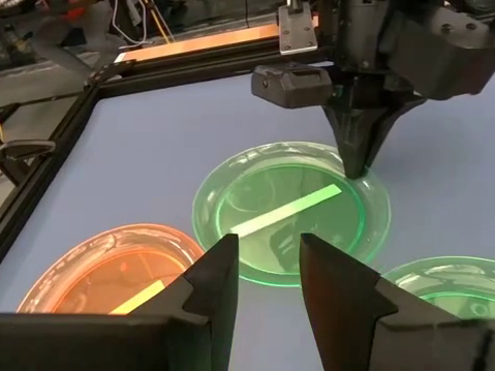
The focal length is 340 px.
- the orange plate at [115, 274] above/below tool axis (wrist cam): 100mm down
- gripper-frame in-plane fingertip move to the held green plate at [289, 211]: 35mm right and 62mm down
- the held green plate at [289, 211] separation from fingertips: 182mm
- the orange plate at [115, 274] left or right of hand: left
